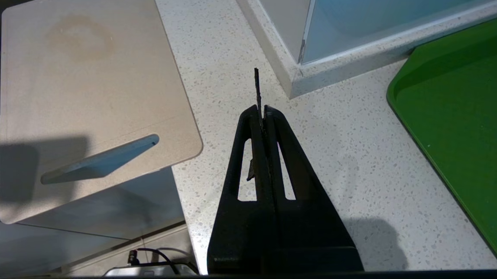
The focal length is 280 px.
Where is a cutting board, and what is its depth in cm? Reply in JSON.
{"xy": [87, 88], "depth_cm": 39.5}
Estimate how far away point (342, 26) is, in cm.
31.6
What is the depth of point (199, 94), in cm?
38.7
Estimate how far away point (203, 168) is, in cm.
34.0
